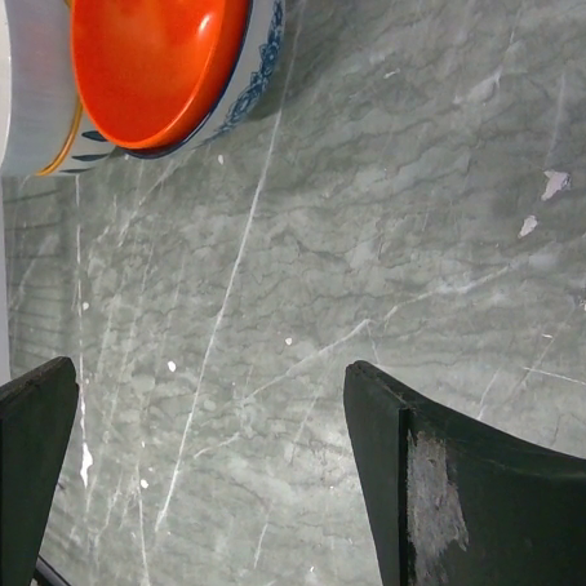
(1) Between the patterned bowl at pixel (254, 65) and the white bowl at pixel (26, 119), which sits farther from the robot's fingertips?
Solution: The white bowl
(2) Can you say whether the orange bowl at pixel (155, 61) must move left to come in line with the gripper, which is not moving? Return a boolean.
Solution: False
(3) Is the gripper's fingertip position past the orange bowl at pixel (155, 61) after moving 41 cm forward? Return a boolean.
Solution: True
